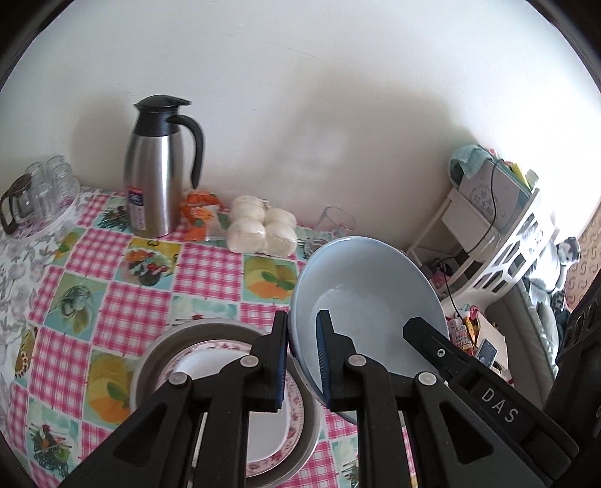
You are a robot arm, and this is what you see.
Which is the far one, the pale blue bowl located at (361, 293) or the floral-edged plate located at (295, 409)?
The floral-edged plate
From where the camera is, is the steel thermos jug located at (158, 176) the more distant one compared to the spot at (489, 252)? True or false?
False
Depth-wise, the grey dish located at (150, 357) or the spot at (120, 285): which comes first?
The grey dish located at (150, 357)
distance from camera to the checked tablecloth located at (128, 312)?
About 290 mm
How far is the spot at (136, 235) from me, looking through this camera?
About 395 mm
